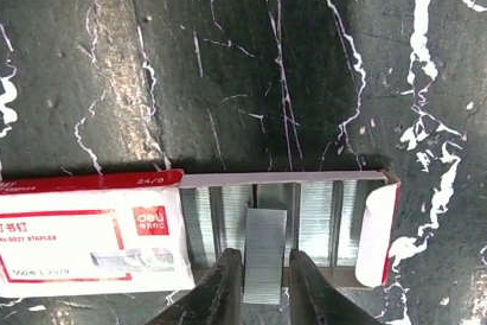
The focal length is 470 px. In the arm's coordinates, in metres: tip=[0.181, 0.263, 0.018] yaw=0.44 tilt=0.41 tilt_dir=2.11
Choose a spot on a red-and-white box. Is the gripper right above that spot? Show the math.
Red-and-white box: pixel (97, 233)
Spot straight below the gripper: (266, 265)
Offset right in the image ≈ -0.051 m
Offset up in the image ≈ 0.013 m
Image right, in the arm's axes = (cos(yaw), sin(yaw)) = (cos(0.44), sin(0.44)) = (0.905, 0.426)
Image up, in the arm's axes = (-sin(yaw), cos(yaw)) = (-0.426, 0.905)
Move = offset right * image right + offset up * image up = -0.051 * (0.905, 0.426) + 0.013 * (-0.426, 0.905) = (-0.052, -0.010) m
New position = tip + move = (0.181, 0.263) + (-0.052, -0.010) = (0.129, 0.253) m
Length of the move = sqrt((-0.052)^2 + (-0.010)^2) = 0.053 m
Lined up (within 0.02 m)? 0.053 >= 0.02, so no
